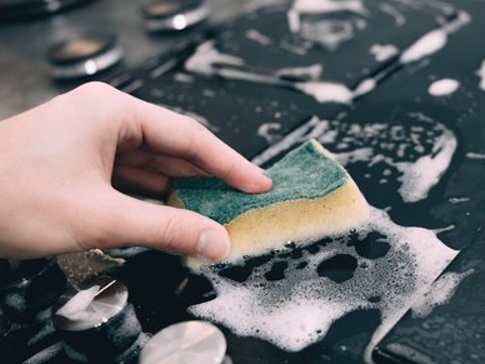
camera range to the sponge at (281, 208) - 42 centimeters.
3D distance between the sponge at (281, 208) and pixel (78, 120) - 10 centimeters.
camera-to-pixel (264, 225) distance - 43 centimeters.
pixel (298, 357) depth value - 38 centimeters.
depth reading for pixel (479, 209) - 44 centimeters.
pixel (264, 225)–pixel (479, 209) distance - 10 centimeters.
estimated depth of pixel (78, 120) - 42 centimeters.
